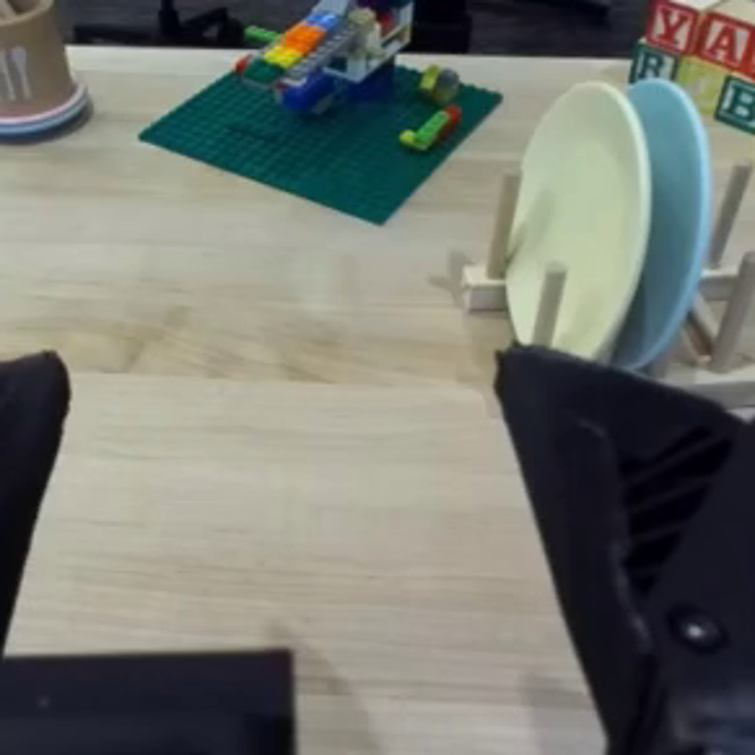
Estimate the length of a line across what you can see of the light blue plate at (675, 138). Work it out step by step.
Real size ~ 9.9 cm
Edge pixels: (657, 355), (673, 84)
Size in the image = sqrt((673 - 657)**2 + (355 - 84)**2) = 271 px
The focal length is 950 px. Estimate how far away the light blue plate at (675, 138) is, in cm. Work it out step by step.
Distance from the camera = focal length * real size / size in the image = 950 * 9.9 / 271 = 34.7 cm
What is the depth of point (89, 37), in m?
2.49
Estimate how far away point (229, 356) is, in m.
0.41
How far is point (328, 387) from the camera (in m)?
0.40
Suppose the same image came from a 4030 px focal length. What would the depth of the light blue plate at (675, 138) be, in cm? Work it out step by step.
Distance from the camera = focal length * real size / size in the image = 4030 * 9.9 / 271 = 147.2 cm
